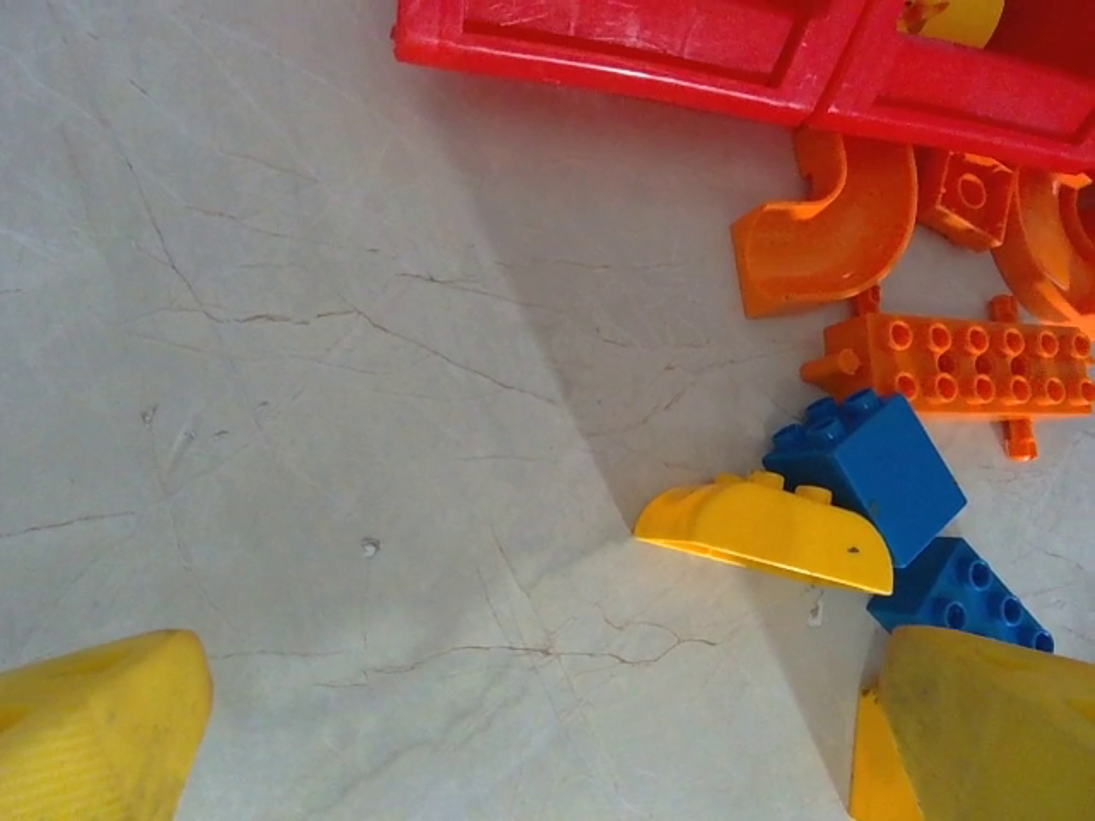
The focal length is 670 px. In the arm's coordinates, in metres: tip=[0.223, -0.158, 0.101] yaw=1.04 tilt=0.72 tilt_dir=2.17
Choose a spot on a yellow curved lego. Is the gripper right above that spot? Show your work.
Yellow curved lego: pixel (767, 532)
Spot straight below the gripper: (424, 610)
Offset right in the image ≈ 0.079 m
Offset up in the image ≈ 0.018 m
Image right, in the arm's axes = (cos(yaw), sin(yaw)) = (cos(1.04), sin(1.04)) = (0.506, 0.862)
Image up, in the arm's axes = (-sin(yaw), cos(yaw)) = (-0.862, 0.506)
Move = offset right * image right + offset up * image up = 0.079 * (0.506, 0.862) + 0.018 * (-0.862, 0.506) = (0.024, 0.077) m
Target = tip + move = (0.223, -0.158) + (0.024, 0.077) = (0.247, -0.081) m
Distance to move = sqrt(0.024^2 + 0.077^2) = 0.081 m
Lined up (within 0.02 m)? 0.081 >= 0.02, so no
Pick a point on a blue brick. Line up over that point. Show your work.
Blue brick: pixel (866, 472)
Spot straight below the gripper: (424, 610)
Offset right in the image ≈ 0.112 m
Offset up in the image ≈ 0.034 m
Image right, in the arm's axes = (cos(yaw), sin(yaw)) = (cos(1.04), sin(1.04)) = (0.506, 0.862)
Image up, in the arm's axes = (-sin(yaw), cos(yaw)) = (-0.862, 0.506)
Move = offset right * image right + offset up * image up = 0.112 * (0.506, 0.862) + 0.034 * (-0.862, 0.506) = (0.027, 0.114) m
Target = tip + move = (0.223, -0.158) + (0.027, 0.114) = (0.250, -0.044) m
Distance to move = sqrt(0.027^2 + 0.114^2) = 0.117 m
Lined up before the move (within 0.02 m)? 0.117 >= 0.02, so no
